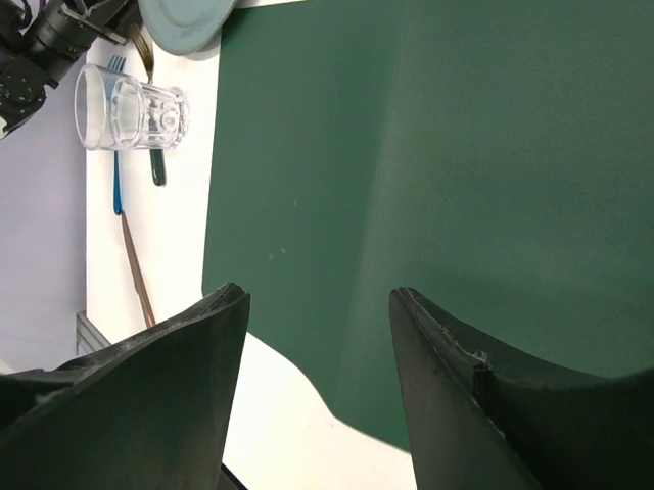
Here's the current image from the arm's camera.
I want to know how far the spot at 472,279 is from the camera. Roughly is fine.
~10 inches.
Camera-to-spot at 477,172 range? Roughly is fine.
~9 inches.
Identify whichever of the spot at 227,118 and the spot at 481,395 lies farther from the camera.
The spot at 227,118.
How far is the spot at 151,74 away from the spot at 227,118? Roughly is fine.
~7 inches.
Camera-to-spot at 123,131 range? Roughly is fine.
~15 inches.
